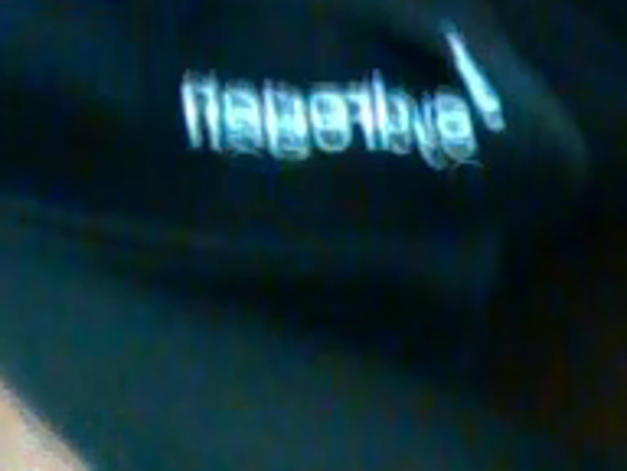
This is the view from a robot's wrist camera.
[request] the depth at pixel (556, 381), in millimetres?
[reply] 354 millimetres.
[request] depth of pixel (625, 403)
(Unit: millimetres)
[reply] 334 millimetres.
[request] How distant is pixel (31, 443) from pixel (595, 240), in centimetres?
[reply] 27.3 centimetres.
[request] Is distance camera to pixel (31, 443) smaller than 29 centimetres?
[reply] No.
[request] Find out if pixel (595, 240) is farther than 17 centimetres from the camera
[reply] Yes.
